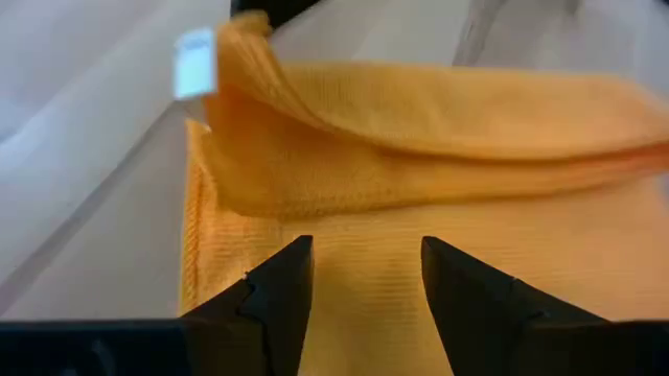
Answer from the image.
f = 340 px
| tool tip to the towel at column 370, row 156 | 4 cm. |
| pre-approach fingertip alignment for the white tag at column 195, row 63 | Left 5 cm and up 6 cm. |
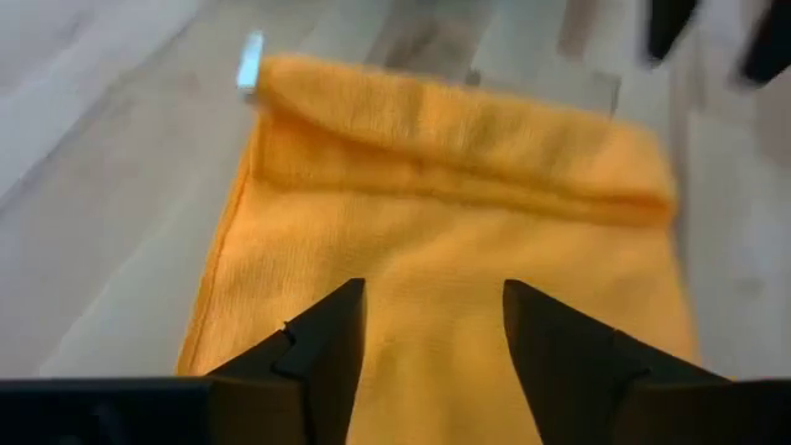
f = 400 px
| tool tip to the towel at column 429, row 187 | 7 cm. |
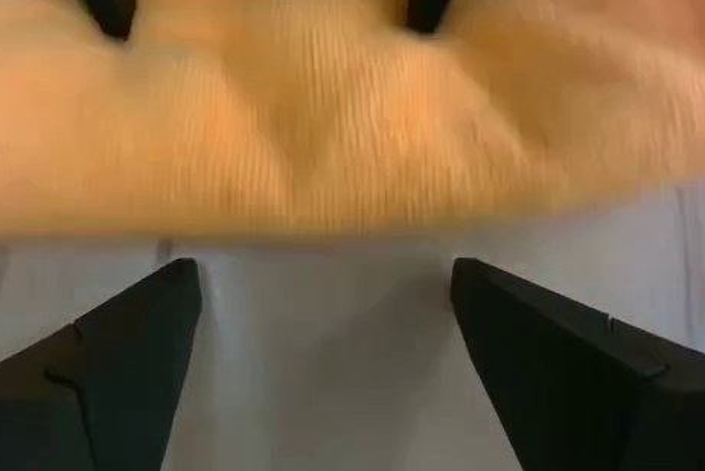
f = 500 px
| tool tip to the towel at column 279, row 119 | 4 cm. |
